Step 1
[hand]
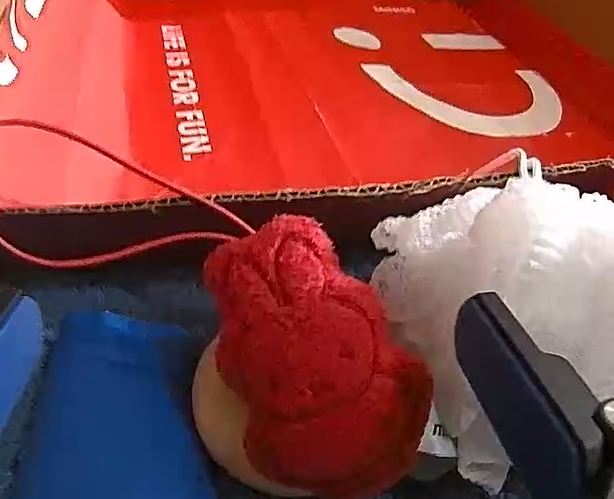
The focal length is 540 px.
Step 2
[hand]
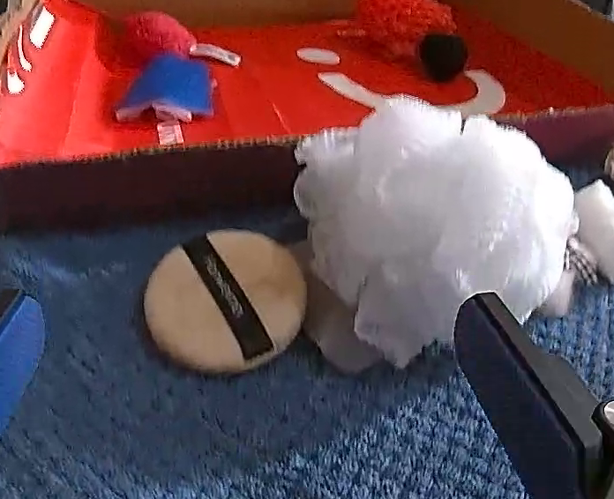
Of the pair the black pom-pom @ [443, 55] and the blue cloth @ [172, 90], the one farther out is the black pom-pom.
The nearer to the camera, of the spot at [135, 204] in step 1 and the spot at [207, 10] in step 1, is the spot at [135, 204] in step 1.
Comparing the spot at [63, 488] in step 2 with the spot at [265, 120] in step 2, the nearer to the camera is the spot at [63, 488] in step 2.
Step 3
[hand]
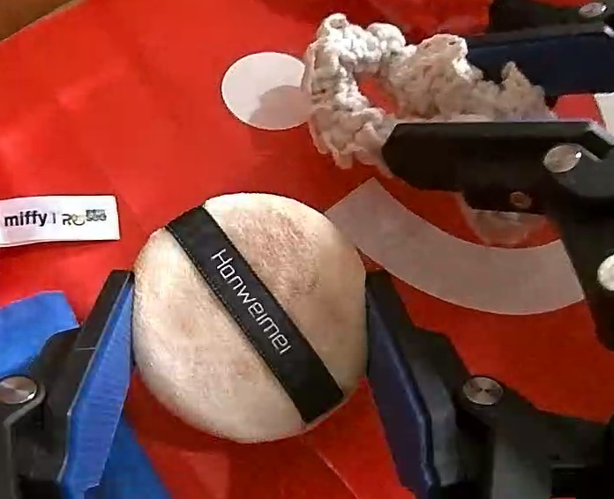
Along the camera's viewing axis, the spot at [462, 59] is 130 millimetres out.
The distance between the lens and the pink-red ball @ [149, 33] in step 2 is 337 millimetres.
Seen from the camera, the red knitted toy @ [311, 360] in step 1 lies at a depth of 118 millimetres.
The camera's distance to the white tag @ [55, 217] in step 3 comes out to 137 millimetres.
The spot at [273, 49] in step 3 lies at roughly 170 millimetres from the camera.
